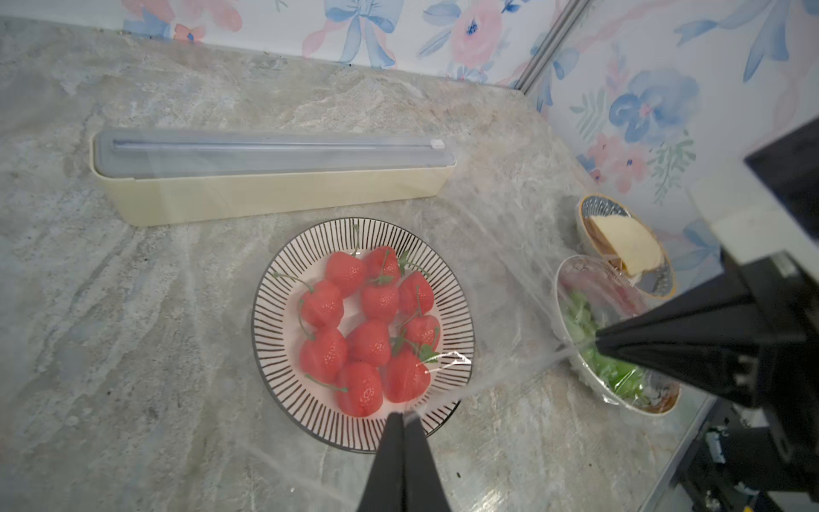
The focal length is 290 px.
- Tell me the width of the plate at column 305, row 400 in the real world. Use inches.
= 7.8
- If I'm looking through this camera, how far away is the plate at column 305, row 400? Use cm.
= 20.7
